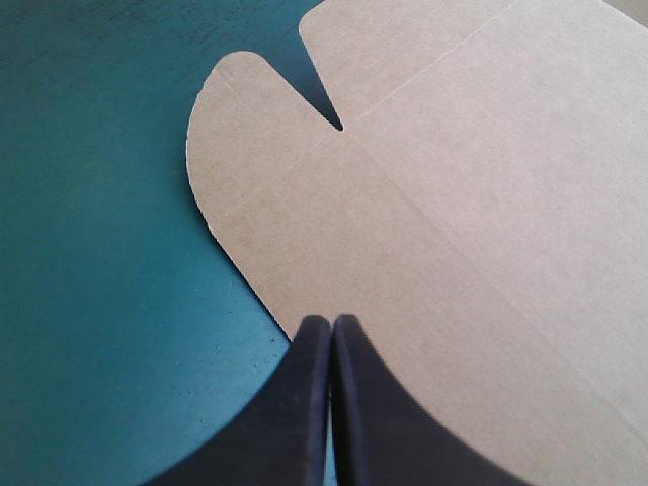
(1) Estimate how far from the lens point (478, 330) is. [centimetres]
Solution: Maybe 28.1 centimetres.
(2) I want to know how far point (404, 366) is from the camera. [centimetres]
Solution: Looks like 26.5 centimetres.
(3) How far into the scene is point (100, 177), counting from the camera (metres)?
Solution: That's 0.315 metres.
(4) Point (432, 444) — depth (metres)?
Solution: I'd estimate 0.069 metres.
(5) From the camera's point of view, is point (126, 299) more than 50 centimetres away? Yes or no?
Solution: no
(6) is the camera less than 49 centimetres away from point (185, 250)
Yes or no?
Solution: yes
